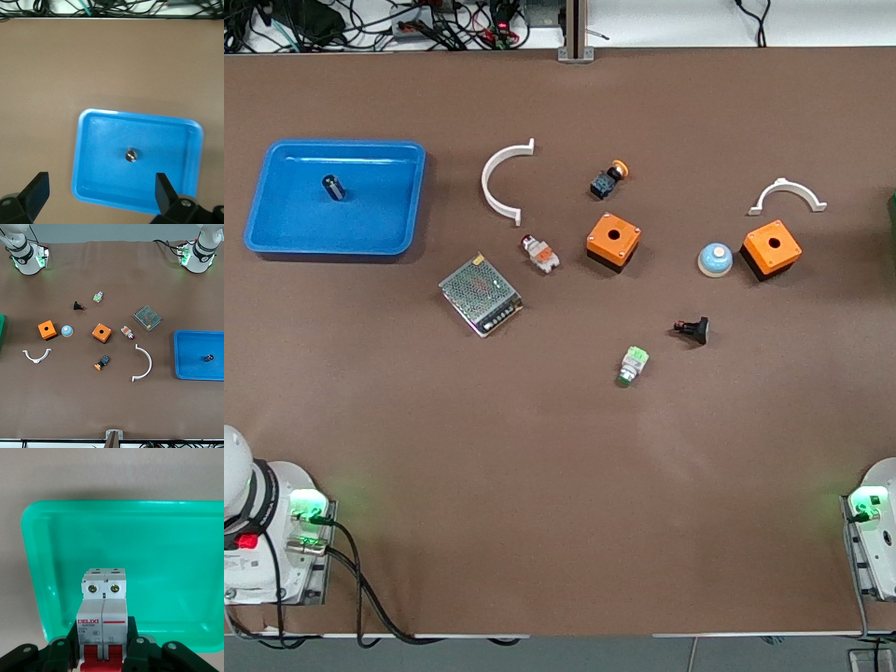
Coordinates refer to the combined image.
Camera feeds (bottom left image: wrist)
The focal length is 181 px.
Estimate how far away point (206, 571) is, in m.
0.286
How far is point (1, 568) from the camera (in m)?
0.293
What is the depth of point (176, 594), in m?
0.305
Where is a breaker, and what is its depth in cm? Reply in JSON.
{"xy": [104, 611], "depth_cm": 13.1}
